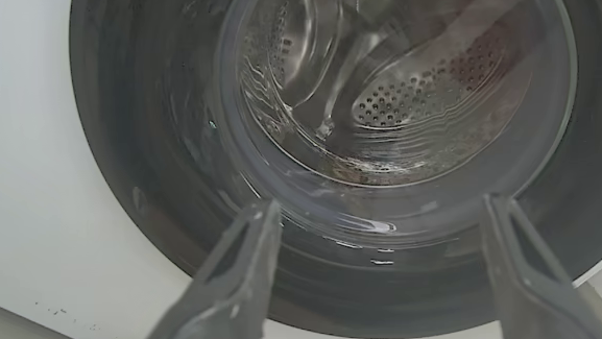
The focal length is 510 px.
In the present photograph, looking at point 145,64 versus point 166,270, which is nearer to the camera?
point 145,64

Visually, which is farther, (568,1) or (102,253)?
(102,253)

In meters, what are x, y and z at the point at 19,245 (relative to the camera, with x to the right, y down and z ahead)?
(-0.276, 0.077, 0.555)

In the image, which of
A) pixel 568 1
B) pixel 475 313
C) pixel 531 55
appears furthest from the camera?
pixel 475 313

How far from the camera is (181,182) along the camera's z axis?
0.471 m

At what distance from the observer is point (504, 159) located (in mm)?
486

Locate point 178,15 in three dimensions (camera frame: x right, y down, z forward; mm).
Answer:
(-90, -115, 406)

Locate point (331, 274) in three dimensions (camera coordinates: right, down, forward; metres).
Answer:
(0.030, 0.104, 0.505)

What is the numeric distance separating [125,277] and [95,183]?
0.118 metres

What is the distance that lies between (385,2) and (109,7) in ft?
0.703

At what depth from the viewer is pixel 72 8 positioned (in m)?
0.396

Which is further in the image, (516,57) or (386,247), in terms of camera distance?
(386,247)

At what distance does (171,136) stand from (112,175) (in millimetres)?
61

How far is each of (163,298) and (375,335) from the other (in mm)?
230

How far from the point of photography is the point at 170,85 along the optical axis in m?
0.435

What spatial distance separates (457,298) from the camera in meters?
0.494

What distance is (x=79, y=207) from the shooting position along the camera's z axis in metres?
0.522

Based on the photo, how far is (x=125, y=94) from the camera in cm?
42.8

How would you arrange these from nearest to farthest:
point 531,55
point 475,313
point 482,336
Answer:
1. point 531,55
2. point 475,313
3. point 482,336

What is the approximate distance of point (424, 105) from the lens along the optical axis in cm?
49.4

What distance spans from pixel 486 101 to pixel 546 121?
0.060 meters

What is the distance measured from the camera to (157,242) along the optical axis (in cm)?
49.4

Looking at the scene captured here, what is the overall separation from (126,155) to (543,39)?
360 millimetres
